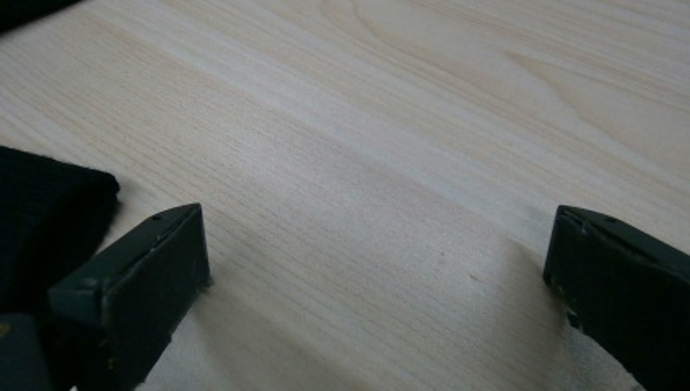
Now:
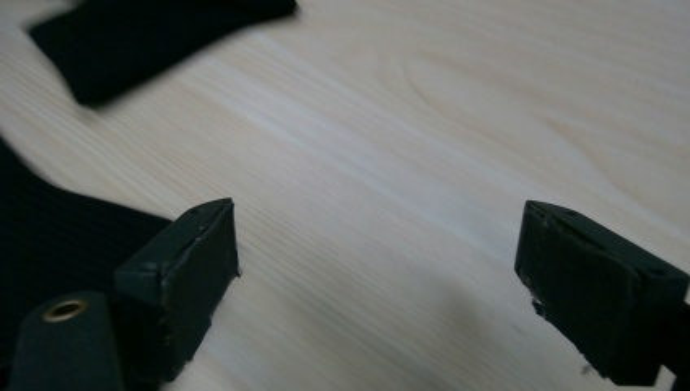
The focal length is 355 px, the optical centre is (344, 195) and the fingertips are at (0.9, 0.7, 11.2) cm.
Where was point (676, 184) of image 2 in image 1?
[652, 118]
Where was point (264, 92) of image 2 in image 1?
[189, 24]
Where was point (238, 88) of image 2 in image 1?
[158, 20]
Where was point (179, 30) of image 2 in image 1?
out of view
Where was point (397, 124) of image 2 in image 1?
[343, 58]
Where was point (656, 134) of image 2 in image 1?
[628, 67]
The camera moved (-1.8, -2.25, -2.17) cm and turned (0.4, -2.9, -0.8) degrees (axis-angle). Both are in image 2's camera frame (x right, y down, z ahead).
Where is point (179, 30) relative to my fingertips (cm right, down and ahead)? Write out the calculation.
Same point in image 1: out of view, so can't triangulate
Estimated depth ≈ 18.9 cm
Right of the camera = (x - centre x) × depth / focal length = (179 - 344) × 18.9 / 355 = -8.8 cm
Down from the camera = (y - centre y) × depth / focal length = (30 - 195) × 18.9 / 355 = -8.8 cm
From the fingertips = (right, down, depth) - fingertips = (-8.8, -8.8, 18.9) - (0.9, 0.7, 11.2) = (-9.7, -9.5, 7.7) cm
Would closing now pinch that exact spot? no
